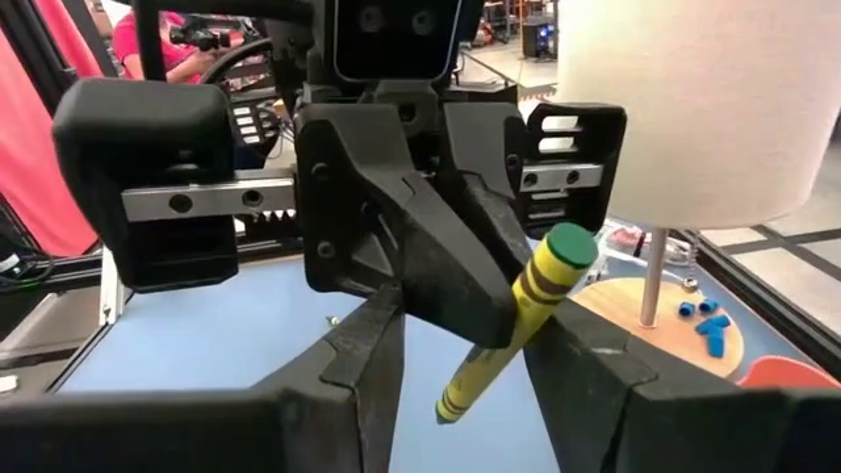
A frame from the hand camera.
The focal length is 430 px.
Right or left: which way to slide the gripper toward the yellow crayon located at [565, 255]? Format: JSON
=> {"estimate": "right"}
